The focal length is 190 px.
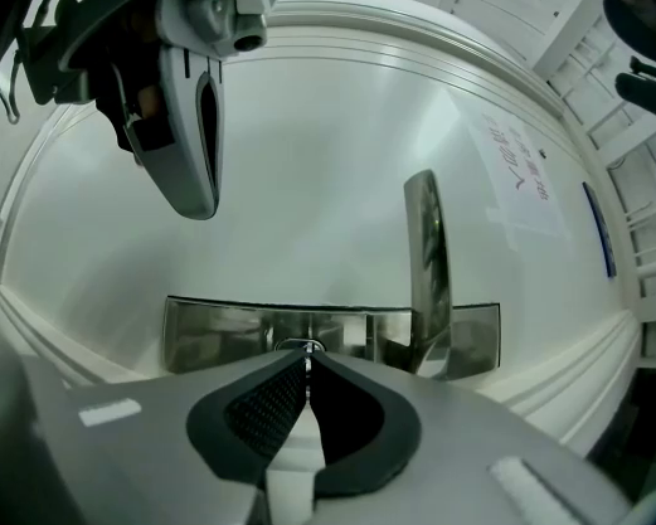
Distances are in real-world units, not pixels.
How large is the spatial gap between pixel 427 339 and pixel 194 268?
193 millimetres

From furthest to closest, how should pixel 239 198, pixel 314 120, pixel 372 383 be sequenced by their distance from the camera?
pixel 314 120 → pixel 239 198 → pixel 372 383

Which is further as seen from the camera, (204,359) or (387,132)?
(387,132)

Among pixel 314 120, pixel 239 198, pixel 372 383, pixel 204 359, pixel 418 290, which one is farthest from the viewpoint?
pixel 314 120

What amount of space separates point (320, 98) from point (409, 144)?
0.139m

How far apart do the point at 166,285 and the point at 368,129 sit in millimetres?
289

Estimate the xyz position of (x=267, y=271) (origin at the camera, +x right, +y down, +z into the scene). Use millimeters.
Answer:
(-53, 8, 161)

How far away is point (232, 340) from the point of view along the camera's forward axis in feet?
0.459

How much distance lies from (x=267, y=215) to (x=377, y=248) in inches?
4.26

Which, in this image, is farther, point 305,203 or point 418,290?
point 305,203

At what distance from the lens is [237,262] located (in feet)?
0.525

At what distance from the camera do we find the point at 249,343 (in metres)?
0.141

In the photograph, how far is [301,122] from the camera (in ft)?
0.660

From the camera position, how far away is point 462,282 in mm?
174

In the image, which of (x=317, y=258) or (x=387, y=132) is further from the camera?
(x=387, y=132)

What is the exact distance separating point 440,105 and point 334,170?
0.254 metres

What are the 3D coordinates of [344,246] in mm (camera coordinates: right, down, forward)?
(15, -15, 172)

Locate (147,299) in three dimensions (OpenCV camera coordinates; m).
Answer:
(-0.178, 0.038, 0.142)

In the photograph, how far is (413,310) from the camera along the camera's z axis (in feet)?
0.360

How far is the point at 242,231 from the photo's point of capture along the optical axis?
0.167 meters

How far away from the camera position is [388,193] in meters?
0.188

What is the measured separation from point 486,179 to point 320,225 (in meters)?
0.245

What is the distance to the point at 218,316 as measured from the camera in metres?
0.144
